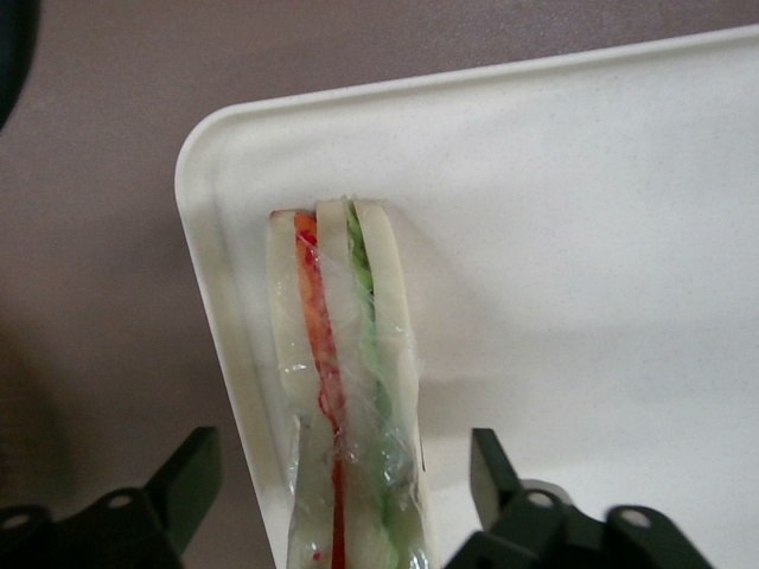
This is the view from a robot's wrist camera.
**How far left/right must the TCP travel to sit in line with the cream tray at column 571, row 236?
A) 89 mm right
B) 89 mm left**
A

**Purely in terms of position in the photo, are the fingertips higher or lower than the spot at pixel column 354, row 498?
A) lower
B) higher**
B

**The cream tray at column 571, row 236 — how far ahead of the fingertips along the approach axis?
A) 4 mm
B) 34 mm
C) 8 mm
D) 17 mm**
B

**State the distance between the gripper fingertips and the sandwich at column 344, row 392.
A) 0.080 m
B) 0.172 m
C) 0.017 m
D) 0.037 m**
C

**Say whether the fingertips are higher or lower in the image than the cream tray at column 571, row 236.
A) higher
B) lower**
B

